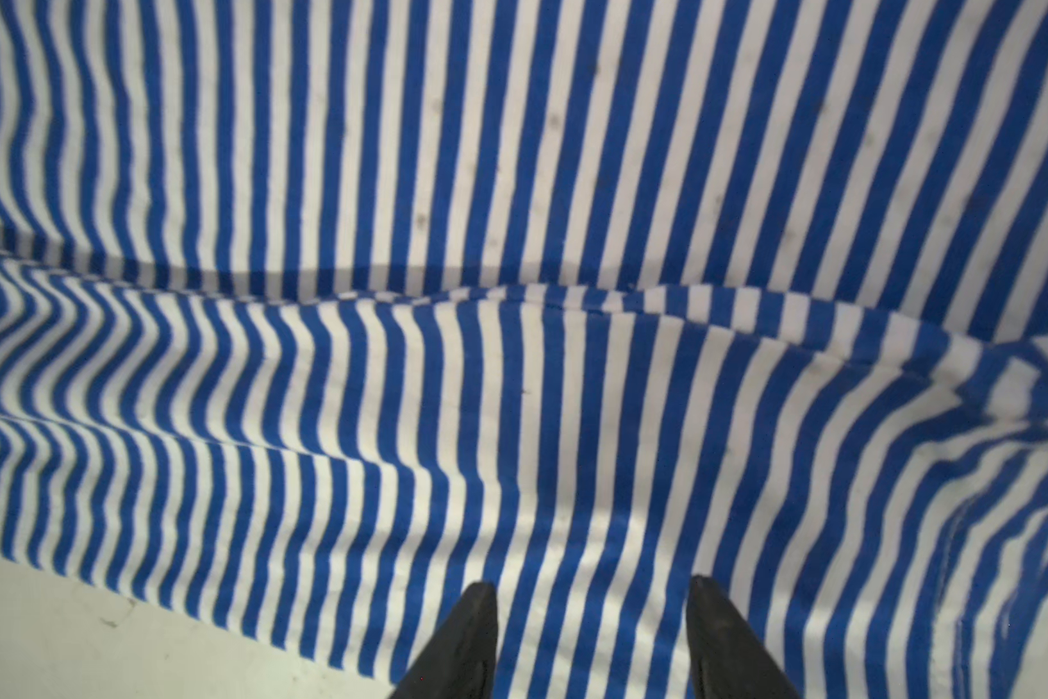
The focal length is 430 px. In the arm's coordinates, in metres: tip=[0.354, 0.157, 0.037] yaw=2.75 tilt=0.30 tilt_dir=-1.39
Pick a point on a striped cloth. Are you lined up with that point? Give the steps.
Striped cloth: at (579, 294)
Spot straight below the gripper: (597, 539)
Error right in the picture ≈ -0.004 m
Error up in the picture ≈ 0.061 m
Picture right, in the arm's axes = (cos(yaw), sin(yaw)) = (cos(2.75), sin(2.75)) = (-0.924, 0.382)
Picture up, in the arm's axes = (-sin(yaw), cos(yaw)) = (-0.382, -0.924)
Move = error right · picture right + error up · picture up = -0.004 · (-0.924, 0.382) + 0.061 · (-0.382, -0.924) = (-0.020, -0.058) m
Goal = tip + move = (0.354, 0.157) + (-0.020, -0.058) = (0.334, 0.099) m
Distance to move = √((-0.020)² + (-0.058)²) = 0.061 m
Lined up (within 0.02 m)? 0.061 ≥ 0.02, so no
